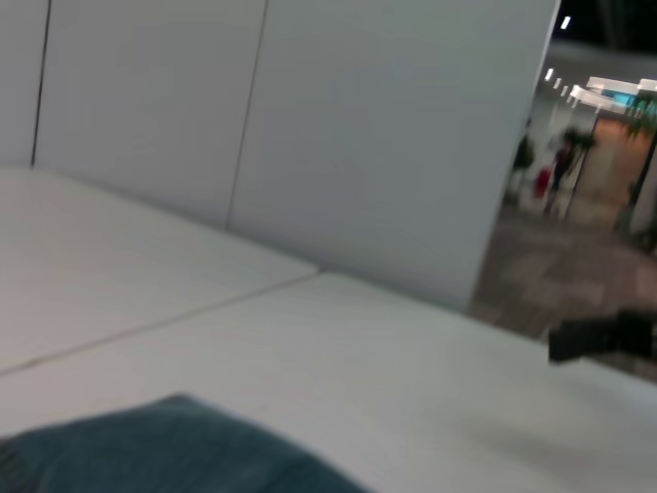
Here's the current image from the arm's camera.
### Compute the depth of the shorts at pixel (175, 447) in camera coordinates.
380 mm

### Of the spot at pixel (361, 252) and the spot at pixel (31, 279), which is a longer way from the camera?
the spot at pixel (361, 252)

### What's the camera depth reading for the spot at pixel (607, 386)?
697 mm

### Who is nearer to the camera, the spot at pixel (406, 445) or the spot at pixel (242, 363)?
the spot at pixel (406, 445)

